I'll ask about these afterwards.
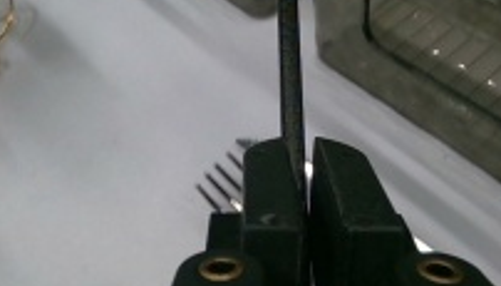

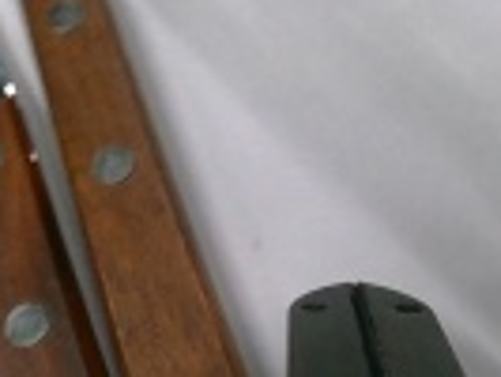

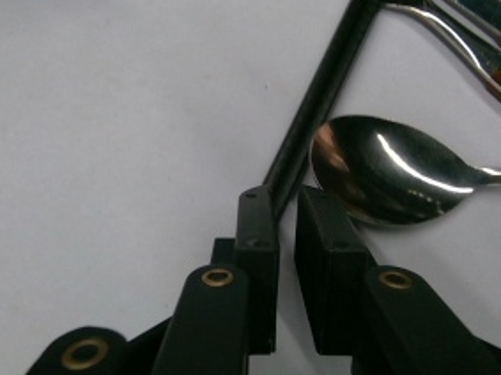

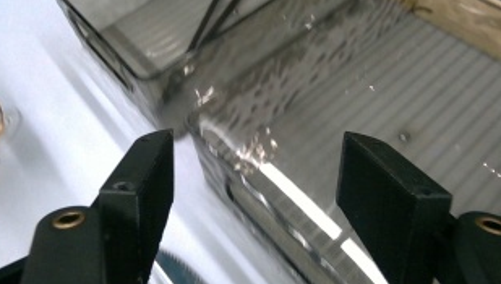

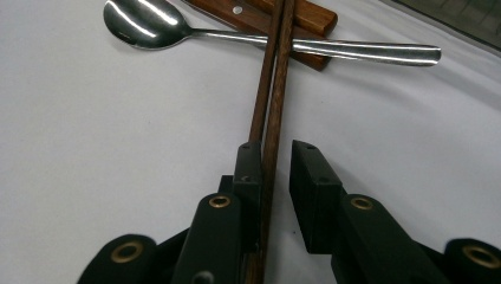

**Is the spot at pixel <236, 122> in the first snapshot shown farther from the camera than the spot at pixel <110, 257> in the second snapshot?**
yes

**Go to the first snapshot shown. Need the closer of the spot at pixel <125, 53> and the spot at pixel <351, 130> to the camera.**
the spot at pixel <351, 130>

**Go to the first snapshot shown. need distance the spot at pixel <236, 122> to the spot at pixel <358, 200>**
16.5 centimetres

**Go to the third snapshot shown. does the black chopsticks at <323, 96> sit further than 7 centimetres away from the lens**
yes

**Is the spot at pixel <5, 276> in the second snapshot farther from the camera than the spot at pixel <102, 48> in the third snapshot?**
no

